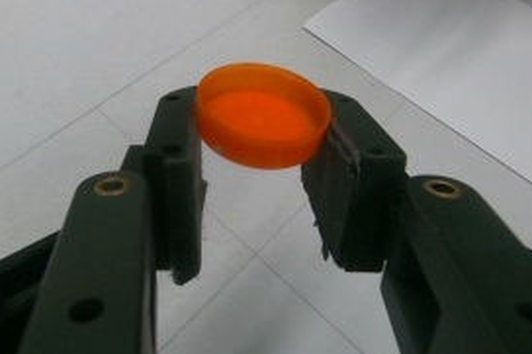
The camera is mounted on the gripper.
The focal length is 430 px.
Tell me the width of the orange cap in the real world. Answer in meters. Digits only.
0.032

